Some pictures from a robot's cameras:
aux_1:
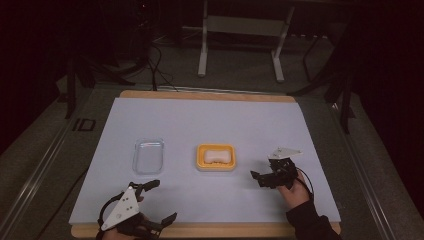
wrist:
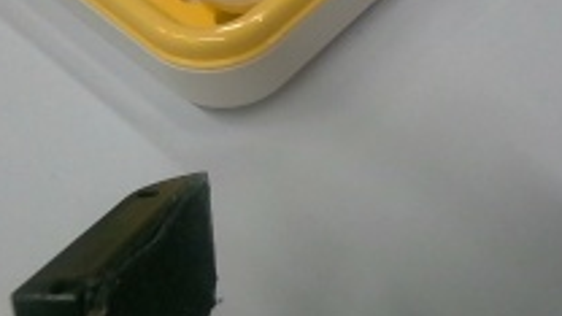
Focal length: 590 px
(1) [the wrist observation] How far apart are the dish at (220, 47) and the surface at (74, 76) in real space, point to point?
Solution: About 68mm.
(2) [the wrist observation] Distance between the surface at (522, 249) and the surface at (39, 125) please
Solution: About 149mm.
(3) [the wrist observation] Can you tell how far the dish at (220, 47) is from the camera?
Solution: About 156mm.
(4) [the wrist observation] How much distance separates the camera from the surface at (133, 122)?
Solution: About 191mm.
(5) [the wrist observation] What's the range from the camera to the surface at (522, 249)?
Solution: About 153mm.
